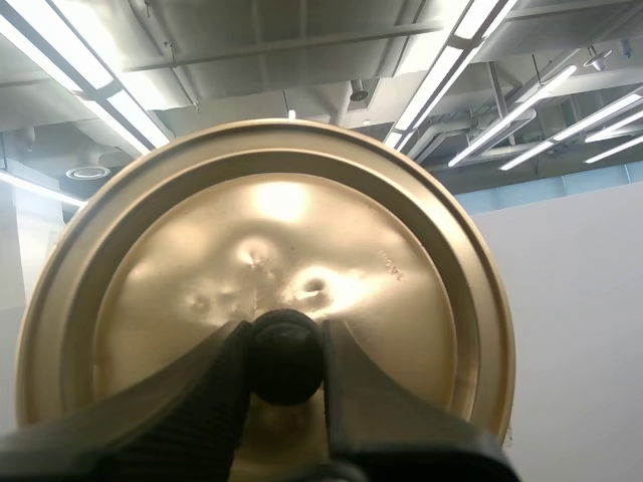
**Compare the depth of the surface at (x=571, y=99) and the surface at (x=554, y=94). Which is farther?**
the surface at (x=571, y=99)

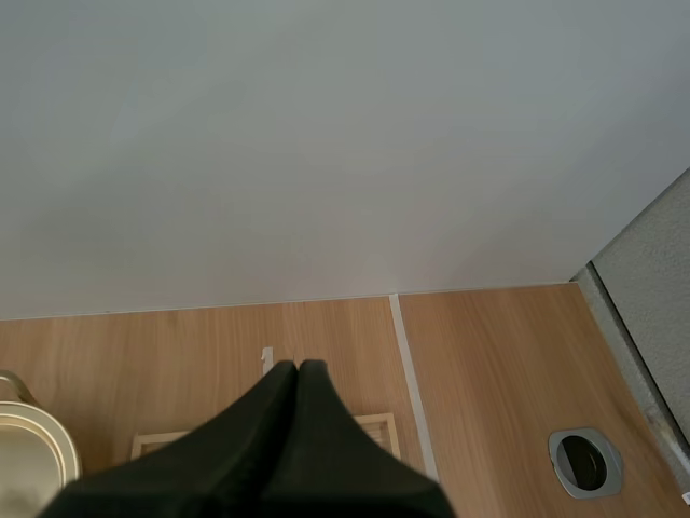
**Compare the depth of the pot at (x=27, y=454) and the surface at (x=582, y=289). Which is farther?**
the surface at (x=582, y=289)

